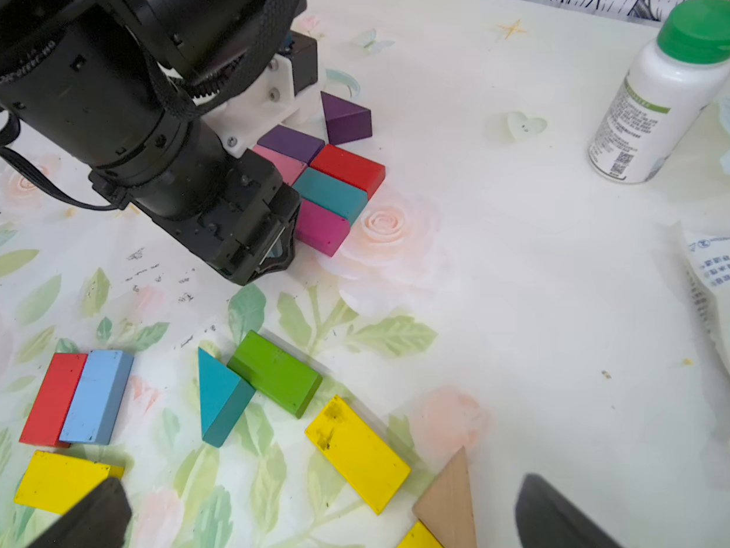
Does a 80 mm opening suffice to grasp the light-blue block @ (x=90, y=421) across its width? True or false? -> True.
Along the viewing direction, how far away is the green block @ (x=277, y=375)? In mm, please. Leave out the unit. -> 261
check: width of the yellow rectangle @ (x=339, y=434) < 67 mm? True or false? -> True.
